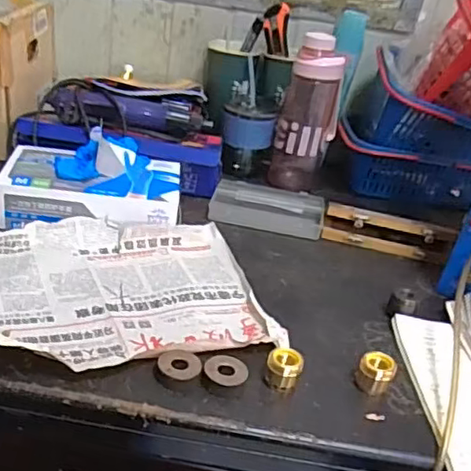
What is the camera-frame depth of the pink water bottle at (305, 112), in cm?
88.6
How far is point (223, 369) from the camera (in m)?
0.54
